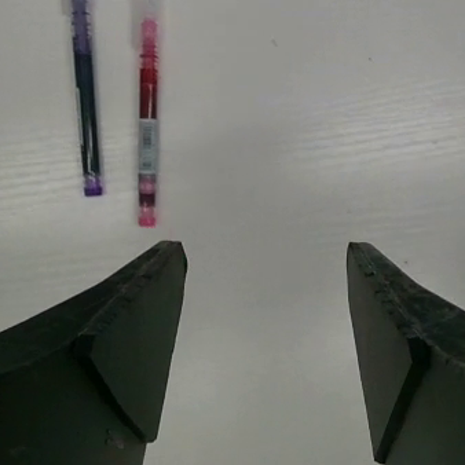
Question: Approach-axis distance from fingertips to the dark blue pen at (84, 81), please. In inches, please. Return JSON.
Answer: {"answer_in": 5.7}

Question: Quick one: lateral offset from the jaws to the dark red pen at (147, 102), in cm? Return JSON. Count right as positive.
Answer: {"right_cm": -6.8}

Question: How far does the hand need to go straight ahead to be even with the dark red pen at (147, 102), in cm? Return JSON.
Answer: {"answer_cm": 14.0}

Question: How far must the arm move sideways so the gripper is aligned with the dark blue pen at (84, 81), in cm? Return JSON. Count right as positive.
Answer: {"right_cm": -10.0}

